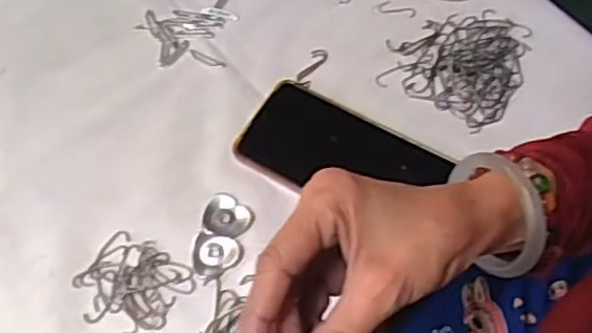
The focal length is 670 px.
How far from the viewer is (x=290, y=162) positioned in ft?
1.662

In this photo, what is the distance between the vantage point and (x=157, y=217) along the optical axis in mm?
501

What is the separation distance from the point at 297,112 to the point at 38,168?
0.207m

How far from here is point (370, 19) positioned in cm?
56.3

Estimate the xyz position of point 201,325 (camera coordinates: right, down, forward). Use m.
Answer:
(-0.065, 0.109, 0.463)

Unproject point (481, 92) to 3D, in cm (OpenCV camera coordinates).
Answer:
(14.5, -5.7, 52.1)

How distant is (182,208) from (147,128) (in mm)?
78

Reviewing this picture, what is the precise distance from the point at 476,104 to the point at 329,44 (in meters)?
0.129

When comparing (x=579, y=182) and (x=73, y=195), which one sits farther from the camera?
(x=73, y=195)

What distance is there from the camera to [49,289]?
0.482m

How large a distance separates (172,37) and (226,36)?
0.046 meters

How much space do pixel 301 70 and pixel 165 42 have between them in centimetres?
12.1

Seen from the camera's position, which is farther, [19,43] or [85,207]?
[19,43]

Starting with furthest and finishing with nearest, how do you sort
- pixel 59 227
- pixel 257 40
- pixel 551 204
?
pixel 257 40 → pixel 59 227 → pixel 551 204

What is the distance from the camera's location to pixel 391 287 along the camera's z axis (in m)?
0.279

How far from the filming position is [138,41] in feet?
1.880

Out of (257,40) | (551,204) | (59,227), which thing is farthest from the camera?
(257,40)

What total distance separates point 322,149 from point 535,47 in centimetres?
19.5

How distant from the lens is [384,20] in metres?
0.560

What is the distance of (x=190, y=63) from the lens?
0.558 meters

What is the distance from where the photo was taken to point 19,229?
0.504 m

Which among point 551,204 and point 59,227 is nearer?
point 551,204

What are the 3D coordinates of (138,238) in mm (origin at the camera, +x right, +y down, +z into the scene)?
(-116, 53, 495)
